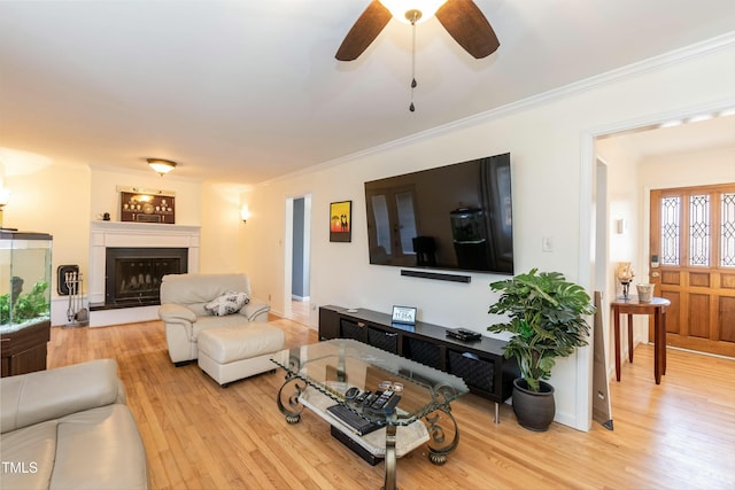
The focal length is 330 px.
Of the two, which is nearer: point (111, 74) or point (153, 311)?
point (111, 74)

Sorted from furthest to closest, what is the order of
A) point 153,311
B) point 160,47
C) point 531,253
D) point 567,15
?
point 153,311, point 531,253, point 160,47, point 567,15

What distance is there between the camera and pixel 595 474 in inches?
75.7

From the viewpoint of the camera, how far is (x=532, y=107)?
8.76 ft

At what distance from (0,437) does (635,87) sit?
3860mm

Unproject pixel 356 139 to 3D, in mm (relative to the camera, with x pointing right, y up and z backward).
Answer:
(-120, 1166, -3691)

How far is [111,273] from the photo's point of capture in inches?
208

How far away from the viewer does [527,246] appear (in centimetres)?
270

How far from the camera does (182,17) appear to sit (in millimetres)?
1741

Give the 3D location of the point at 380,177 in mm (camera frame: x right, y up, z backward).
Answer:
(158, 809, -3994)

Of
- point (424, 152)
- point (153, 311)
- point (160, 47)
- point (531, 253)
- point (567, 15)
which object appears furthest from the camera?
point (153, 311)

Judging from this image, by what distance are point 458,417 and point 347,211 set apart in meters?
2.75

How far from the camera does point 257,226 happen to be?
648 cm

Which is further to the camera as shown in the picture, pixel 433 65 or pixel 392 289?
pixel 392 289

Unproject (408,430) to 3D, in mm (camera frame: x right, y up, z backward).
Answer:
(263, -1198, -2154)

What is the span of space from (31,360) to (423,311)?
3160mm

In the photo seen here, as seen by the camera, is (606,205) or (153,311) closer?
(606,205)

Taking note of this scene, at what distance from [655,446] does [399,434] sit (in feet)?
5.53

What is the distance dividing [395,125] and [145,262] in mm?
4873

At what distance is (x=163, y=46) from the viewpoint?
200 cm

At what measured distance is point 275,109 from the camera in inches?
114

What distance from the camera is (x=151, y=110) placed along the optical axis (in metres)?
2.97

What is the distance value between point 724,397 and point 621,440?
1.48m
